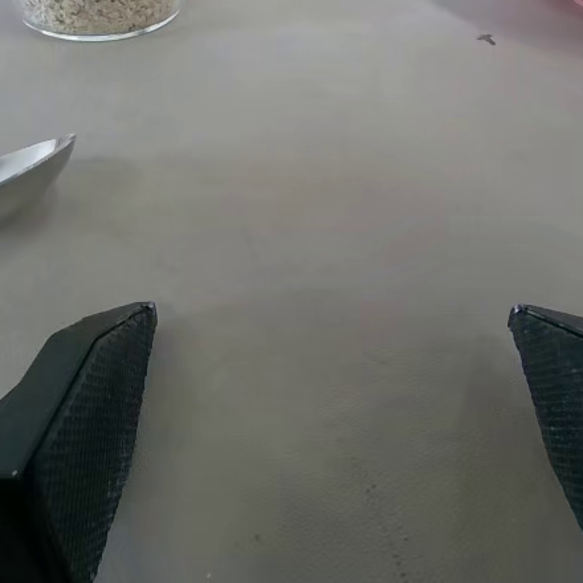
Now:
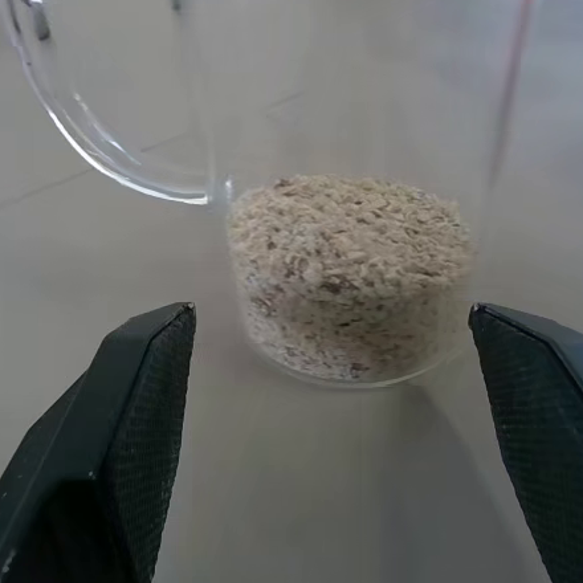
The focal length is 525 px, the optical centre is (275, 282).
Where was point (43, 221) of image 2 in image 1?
out of view
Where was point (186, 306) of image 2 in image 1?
on the gripper
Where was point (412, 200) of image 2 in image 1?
out of view
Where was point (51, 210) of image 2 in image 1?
out of view
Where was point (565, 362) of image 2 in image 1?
on the gripper
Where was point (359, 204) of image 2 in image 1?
out of view
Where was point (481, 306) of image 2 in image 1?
on the gripper
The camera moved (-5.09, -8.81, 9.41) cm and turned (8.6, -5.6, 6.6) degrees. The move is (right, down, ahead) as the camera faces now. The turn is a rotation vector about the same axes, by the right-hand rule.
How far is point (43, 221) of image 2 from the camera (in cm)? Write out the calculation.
Match in image 1: out of view, so can't triangulate
Depth: about 17.0 cm
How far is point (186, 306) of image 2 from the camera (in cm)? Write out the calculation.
Match in image 1: it moves with the camera, so can't triangulate
Depth: about 10.9 cm
